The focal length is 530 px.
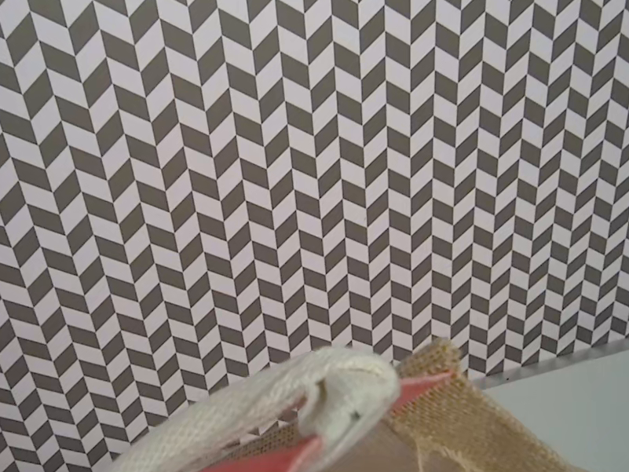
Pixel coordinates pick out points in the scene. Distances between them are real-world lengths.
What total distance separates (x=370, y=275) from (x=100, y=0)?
356 mm

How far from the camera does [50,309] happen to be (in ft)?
1.55

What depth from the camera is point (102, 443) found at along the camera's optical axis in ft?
1.77

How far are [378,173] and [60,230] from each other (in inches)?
12.24

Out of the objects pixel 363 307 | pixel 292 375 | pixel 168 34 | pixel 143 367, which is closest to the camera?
pixel 292 375

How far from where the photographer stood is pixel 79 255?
1.530 feet

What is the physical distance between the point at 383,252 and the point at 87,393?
1.128 feet

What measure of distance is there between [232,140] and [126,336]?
0.21m

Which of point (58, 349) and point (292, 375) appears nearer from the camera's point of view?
point (292, 375)

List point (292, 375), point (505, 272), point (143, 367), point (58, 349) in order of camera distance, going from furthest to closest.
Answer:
point (505, 272) → point (143, 367) → point (58, 349) → point (292, 375)

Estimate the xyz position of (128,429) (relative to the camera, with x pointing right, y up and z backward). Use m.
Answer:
(-0.208, -0.204, -0.545)

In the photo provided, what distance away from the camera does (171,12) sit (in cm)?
43.2

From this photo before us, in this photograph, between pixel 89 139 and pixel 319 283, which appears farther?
pixel 319 283

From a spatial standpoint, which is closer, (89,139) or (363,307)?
(89,139)

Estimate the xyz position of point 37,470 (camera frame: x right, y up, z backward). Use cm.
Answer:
(-31.0, -24.8, -52.6)

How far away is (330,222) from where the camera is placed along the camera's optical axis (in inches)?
21.40

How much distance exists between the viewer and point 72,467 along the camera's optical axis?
21.19 inches

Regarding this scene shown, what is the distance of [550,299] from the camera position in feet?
2.20

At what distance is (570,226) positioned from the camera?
2.098 ft

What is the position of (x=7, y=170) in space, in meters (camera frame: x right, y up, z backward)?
(-0.265, 0.052, -0.419)

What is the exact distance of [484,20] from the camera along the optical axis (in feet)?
1.72

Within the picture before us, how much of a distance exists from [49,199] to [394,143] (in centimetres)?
32.9

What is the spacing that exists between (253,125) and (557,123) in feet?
1.02
